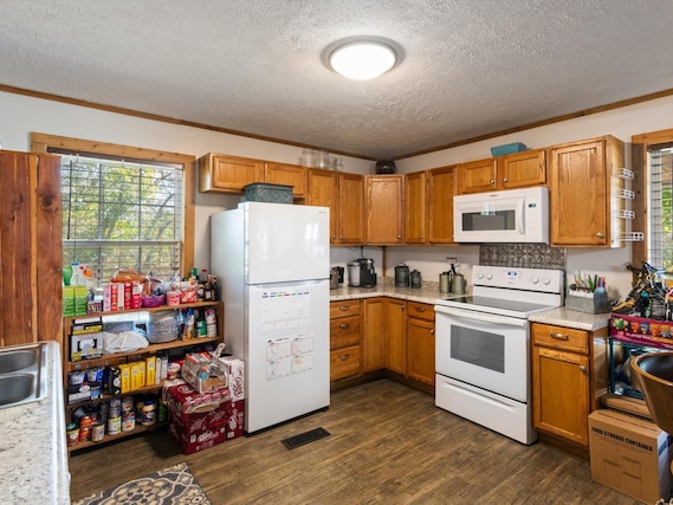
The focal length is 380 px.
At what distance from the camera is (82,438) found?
8.35 feet

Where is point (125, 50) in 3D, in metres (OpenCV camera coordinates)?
(-1.15, -1.10, 2.07)

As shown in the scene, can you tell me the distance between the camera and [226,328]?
3084 mm

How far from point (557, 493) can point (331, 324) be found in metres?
1.98

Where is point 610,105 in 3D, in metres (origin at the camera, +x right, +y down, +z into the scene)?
(2.05, -1.09, 2.84)

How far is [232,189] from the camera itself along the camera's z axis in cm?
322

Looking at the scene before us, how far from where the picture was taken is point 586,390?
2.39 meters

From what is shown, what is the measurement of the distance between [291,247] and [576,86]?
7.47ft

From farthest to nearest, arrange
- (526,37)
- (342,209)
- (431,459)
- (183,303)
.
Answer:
1. (342,209)
2. (183,303)
3. (431,459)
4. (526,37)

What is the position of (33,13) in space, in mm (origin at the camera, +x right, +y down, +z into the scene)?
(-1391, -1097, 1744)

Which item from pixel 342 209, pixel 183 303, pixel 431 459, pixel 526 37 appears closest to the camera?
pixel 526 37

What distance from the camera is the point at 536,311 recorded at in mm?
2735

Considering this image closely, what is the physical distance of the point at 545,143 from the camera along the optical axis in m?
3.23

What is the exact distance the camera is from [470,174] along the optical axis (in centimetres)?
342

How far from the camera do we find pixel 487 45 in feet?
6.66

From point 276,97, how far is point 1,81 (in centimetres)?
176

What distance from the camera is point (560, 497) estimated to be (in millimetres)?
2092

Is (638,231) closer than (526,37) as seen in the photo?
No

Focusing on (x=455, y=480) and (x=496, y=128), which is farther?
(x=496, y=128)

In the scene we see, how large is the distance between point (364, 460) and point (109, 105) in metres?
3.14

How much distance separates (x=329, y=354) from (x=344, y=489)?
4.10 ft

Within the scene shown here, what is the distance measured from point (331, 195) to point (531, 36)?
229 centimetres

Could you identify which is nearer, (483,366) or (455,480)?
(455,480)
